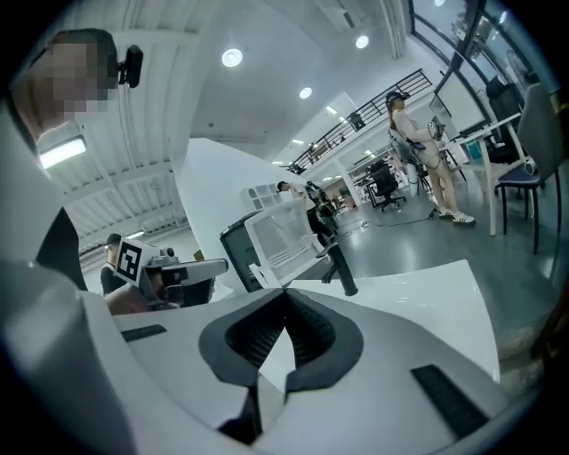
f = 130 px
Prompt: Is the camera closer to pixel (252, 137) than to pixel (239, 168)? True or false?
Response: False

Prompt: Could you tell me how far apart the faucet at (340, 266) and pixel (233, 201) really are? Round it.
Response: About 2.8 meters.

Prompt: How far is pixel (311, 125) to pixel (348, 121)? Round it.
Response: Just about 1.9 meters.

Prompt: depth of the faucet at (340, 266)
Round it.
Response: That's 0.4 meters.

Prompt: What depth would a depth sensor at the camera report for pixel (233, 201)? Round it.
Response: Roughly 2.8 meters.

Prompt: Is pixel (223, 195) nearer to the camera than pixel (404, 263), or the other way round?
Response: pixel (404, 263)

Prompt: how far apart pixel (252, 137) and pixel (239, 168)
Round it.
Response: approx 3.9 meters

